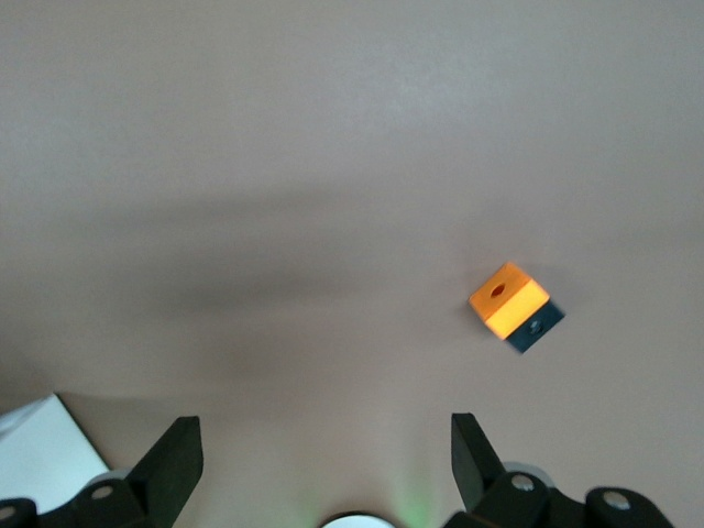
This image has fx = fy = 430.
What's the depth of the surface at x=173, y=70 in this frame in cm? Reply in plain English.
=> The surface at x=173, y=70 has a depth from the camera of 46.8 centimetres.
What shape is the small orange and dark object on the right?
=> Blocky, like a small box
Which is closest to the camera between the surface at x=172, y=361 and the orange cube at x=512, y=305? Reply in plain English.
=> Of the surface at x=172, y=361 and the orange cube at x=512, y=305, the camera is closer to the orange cube at x=512, y=305.
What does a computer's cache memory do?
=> It keeps frequently used data close to the processor so it can be reached quickly.
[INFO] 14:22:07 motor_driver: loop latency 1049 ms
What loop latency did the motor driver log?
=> 1049 ms
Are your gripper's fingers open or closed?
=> Your gripper's fingers are open, with a wide gap between them.
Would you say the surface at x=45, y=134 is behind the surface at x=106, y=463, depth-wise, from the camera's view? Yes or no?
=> no
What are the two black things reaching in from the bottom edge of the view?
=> Your gripper's fingers
